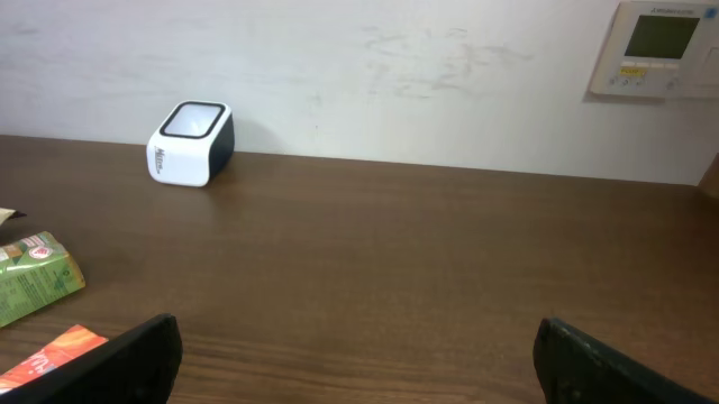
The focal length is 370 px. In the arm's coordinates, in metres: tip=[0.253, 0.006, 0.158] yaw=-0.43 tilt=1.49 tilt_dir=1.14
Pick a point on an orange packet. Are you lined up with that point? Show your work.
Orange packet: pixel (79, 340)
Going straight down, the gripper lands: below the picture
Error right in the picture ≈ -0.188 m
Error up in the picture ≈ 0.104 m
Picture right, in the arm's axes = (cos(yaw), sin(yaw)) = (cos(-0.43), sin(-0.43)) = (0.909, -0.417)
Picture up, in the arm's axes = (-sin(yaw), cos(yaw)) = (0.417, 0.909)
Move = error right · picture right + error up · picture up = -0.188 · (0.909, -0.417) + 0.104 · (0.417, 0.909) = (-0.128, 0.173) m
Target = tip + move = (0.253, 0.006) + (-0.128, 0.173) = (0.125, 0.179) m
Length of the move = √((-0.128)² + 0.173²) = 0.215 m
Lined up (within 0.02 m)? 0.215 ≥ 0.02, so no
